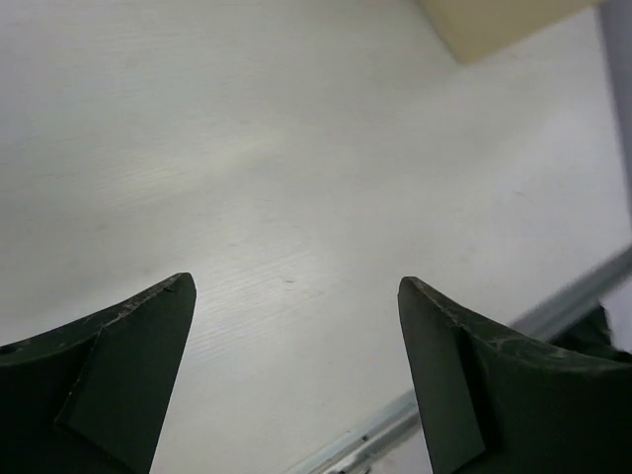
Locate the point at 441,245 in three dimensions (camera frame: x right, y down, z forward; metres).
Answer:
(0.140, 0.005, 0.408)

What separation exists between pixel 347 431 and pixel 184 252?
0.737 ft

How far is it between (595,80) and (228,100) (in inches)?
20.36

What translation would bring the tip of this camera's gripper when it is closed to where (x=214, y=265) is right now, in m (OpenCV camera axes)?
(-0.068, 0.002, 0.155)

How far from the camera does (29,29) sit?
248 millimetres

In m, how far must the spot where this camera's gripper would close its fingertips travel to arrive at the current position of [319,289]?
0.20

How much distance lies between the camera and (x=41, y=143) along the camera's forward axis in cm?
25.2

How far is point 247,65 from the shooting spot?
312 mm

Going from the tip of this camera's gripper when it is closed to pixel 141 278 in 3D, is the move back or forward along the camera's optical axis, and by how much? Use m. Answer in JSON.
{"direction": "forward", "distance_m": 0.131}

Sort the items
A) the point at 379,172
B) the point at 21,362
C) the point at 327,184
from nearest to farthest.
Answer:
1. the point at 21,362
2. the point at 327,184
3. the point at 379,172

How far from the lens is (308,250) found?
34.0cm

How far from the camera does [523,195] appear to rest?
1.520ft

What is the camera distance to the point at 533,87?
468mm

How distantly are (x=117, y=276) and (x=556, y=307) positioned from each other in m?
0.51

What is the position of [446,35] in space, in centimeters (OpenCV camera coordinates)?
(14.2, -21.1, 39.4)

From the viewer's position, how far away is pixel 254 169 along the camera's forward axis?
31.7 cm

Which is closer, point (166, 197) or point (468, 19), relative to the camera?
point (166, 197)

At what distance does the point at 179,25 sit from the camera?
0.29 meters

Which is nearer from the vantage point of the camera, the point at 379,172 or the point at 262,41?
the point at 262,41

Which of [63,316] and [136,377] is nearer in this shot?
[136,377]

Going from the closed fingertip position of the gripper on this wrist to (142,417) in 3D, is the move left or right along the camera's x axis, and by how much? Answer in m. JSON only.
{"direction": "left", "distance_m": 0.041}

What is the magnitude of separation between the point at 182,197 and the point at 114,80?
0.306ft

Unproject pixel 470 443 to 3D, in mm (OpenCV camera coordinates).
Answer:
(35, 44, 83)

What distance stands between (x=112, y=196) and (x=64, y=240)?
0.140 ft

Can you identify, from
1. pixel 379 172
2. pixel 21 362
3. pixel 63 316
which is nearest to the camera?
pixel 21 362

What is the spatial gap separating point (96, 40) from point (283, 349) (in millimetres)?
271

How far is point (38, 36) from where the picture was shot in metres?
0.25
